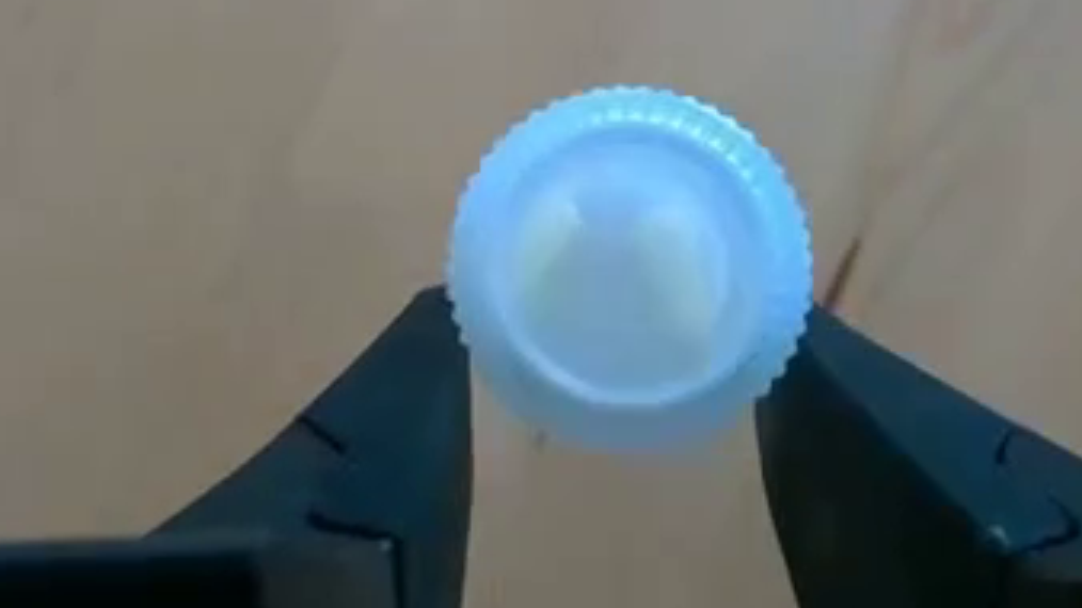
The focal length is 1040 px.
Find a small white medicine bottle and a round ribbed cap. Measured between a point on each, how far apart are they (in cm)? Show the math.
Small white medicine bottle: at (625, 264), depth ≈ 8.2 cm
Round ribbed cap: at (481, 344), depth ≈ 8.4 cm
Difference across the image ≈ 1.3 cm
Depth difference = 8.4 - 8.2 = 0.2 cm
Straight-line distance = √(difference across the image² + depth difference²) = √(1.3² + 0.2²) = 1.3 cm
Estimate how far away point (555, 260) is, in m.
0.08
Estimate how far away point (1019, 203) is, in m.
0.18
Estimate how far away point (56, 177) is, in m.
0.19
